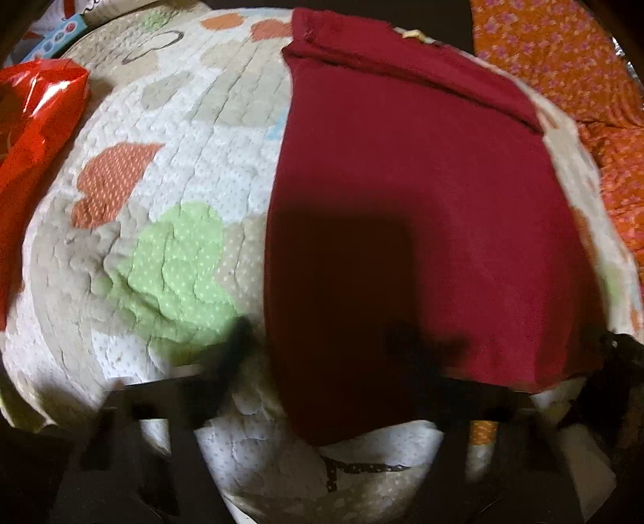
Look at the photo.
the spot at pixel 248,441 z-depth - 10 centimetres.
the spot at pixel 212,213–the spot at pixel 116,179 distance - 10 centimetres.
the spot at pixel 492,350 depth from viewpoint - 12 centimetres.
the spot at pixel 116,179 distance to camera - 13 centimetres.
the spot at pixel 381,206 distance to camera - 14 centimetres.
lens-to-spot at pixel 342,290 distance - 12 centimetres.
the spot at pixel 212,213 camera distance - 14 centimetres.
